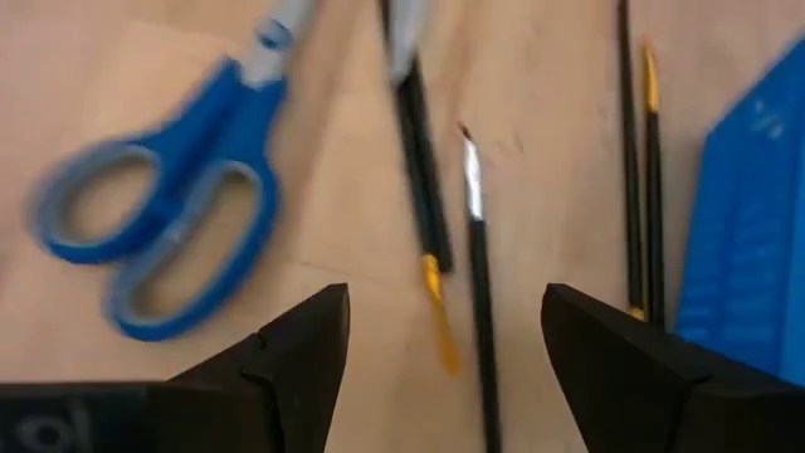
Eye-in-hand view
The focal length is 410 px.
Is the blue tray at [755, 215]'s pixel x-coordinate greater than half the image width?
yes
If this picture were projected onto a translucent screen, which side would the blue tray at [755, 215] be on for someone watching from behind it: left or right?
left
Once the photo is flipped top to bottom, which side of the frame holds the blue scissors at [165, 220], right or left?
left
